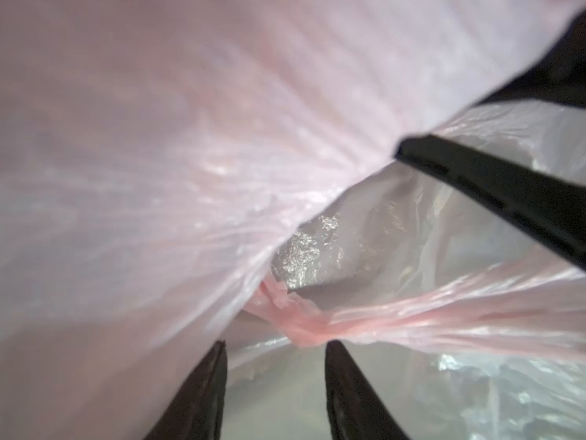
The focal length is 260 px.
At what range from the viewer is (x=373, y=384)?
0.175 meters

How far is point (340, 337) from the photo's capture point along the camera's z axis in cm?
15.7

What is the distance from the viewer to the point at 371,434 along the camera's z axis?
62mm

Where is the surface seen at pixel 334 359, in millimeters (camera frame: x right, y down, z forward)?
(13, 41, 88)

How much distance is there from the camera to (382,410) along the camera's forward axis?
0.225 feet

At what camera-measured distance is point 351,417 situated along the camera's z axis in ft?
0.228

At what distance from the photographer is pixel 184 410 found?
0.209 feet

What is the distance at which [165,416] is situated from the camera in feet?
0.205

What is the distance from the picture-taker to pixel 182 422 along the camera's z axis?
0.061m

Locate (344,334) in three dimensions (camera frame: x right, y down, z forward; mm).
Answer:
(28, 60, 154)

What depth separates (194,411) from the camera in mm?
64
